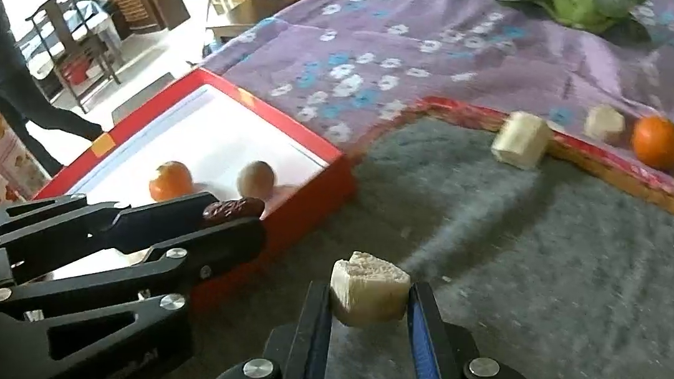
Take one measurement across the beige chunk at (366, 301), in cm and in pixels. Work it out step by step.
Physical span: about 2.3 cm
Edges: (361, 327), (376, 256)
Apparent span = sqrt((376 - 361)^2 + (327 - 256)^2) = 73 px
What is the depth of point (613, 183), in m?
0.189
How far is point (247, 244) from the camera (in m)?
0.148
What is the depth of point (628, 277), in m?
0.156
